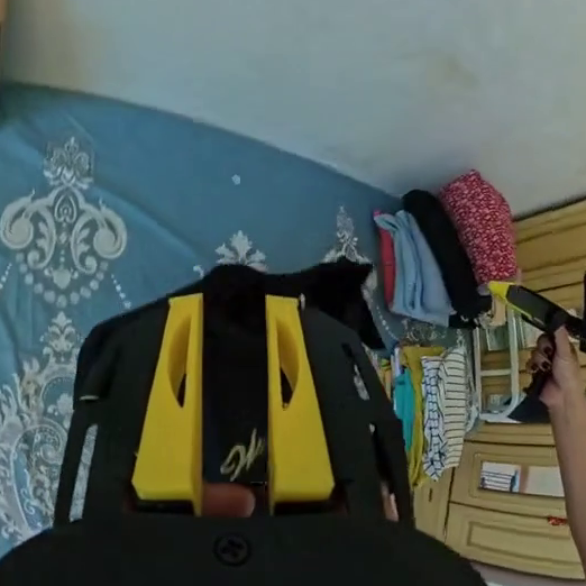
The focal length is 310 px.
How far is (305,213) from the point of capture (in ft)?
2.81

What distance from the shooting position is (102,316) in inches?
18.64

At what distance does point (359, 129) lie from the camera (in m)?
0.78

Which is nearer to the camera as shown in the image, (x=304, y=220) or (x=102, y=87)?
(x=102, y=87)

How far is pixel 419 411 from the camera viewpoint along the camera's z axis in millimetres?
848

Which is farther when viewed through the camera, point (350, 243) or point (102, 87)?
point (350, 243)

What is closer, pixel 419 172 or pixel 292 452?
pixel 292 452

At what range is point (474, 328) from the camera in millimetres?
1406

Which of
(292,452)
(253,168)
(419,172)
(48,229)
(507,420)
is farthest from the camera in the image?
(507,420)

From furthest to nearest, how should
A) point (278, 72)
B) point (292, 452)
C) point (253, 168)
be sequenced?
1. point (253, 168)
2. point (278, 72)
3. point (292, 452)

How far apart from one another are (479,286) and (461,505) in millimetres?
1587

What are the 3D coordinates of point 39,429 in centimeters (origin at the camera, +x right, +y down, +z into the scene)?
(-39.8, 21.9, 36.3)

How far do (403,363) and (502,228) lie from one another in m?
0.50

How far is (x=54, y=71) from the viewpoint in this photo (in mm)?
420

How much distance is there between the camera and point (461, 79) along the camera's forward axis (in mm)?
583

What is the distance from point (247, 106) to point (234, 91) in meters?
0.06

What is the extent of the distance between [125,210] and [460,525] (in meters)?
2.35

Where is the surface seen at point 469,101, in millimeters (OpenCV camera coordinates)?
(462, -475, 652)

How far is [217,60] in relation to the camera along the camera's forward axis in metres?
0.52

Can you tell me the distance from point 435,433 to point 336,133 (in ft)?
2.84

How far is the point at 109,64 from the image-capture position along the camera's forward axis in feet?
1.50

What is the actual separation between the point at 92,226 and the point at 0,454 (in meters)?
0.43

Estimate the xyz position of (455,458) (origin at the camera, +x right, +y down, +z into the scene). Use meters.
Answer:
(0.558, 0.527, 0.890)
